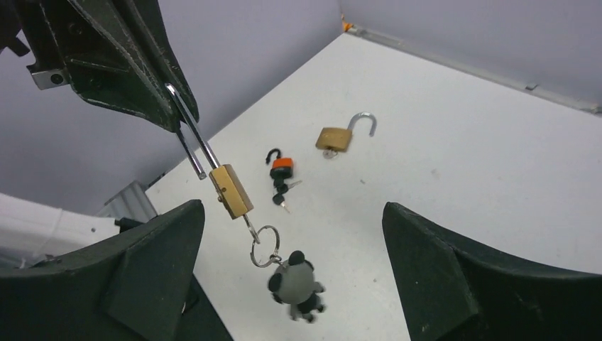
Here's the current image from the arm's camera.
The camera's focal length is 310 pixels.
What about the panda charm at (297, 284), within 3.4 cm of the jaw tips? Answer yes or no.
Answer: no
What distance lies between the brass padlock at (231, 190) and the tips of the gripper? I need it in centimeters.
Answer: 3.0 cm
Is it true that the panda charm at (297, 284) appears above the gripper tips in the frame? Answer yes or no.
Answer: no
